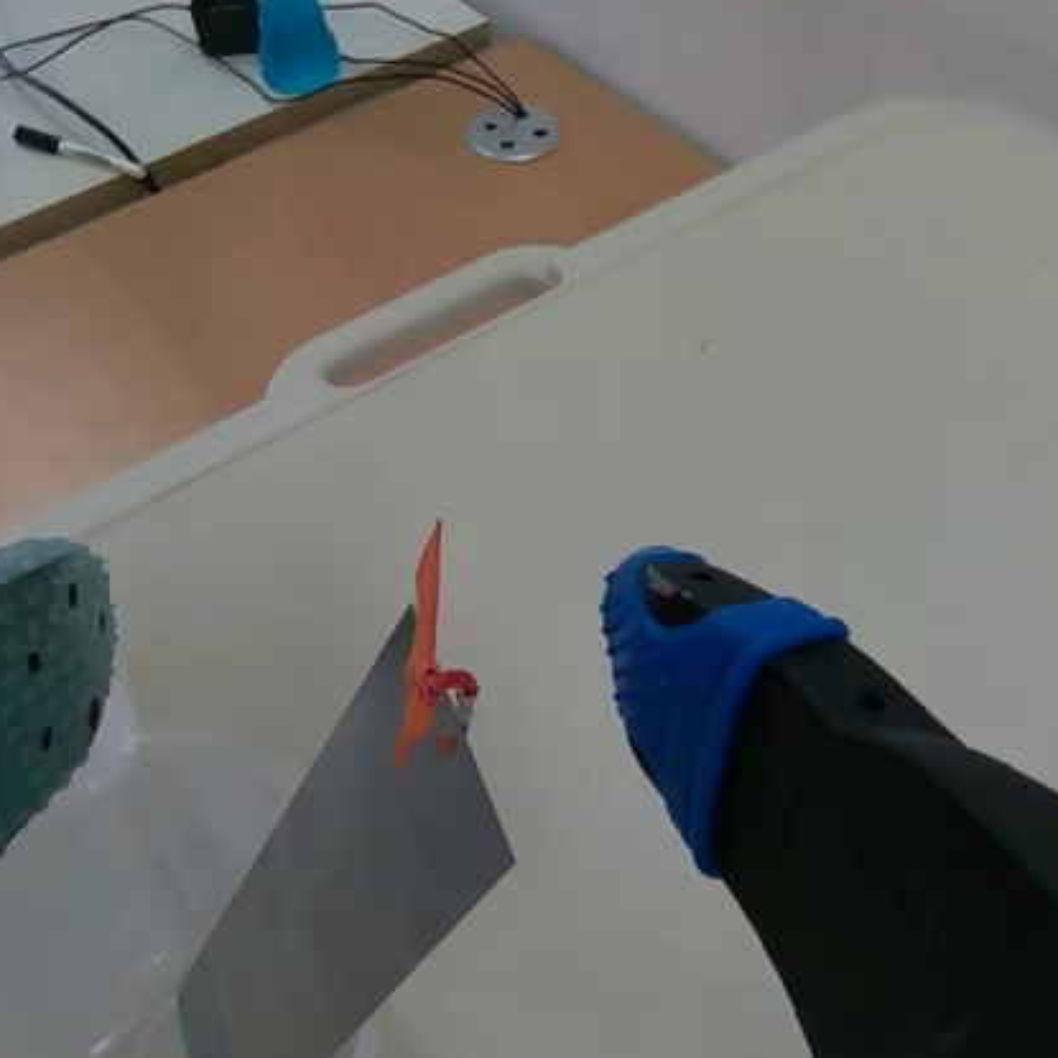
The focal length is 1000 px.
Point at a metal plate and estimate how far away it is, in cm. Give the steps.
Location: (500, 136)
Edges: (470, 135), (559, 135)
Size in pixels = 559 − 470 = 89 px
Physical size ≈ 7.2 cm
Depth = focal length × physical size ÷ size in pixels = 1000 × 7.2 ÷ 89 = 80.9 cm
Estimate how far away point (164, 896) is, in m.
0.26
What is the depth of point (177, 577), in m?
0.32
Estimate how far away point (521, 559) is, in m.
0.31
